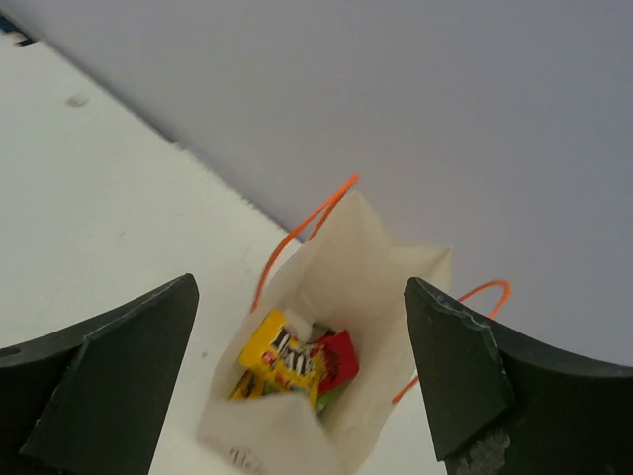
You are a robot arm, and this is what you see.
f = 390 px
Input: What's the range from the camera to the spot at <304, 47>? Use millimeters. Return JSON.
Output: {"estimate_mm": 410}
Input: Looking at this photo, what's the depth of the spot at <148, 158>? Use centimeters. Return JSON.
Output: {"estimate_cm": 62}
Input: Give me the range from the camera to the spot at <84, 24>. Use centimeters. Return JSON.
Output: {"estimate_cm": 60}
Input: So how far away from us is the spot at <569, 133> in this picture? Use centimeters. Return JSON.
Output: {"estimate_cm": 32}
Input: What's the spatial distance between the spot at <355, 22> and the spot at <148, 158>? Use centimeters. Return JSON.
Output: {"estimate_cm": 40}
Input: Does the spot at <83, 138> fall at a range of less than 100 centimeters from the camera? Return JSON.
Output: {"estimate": true}
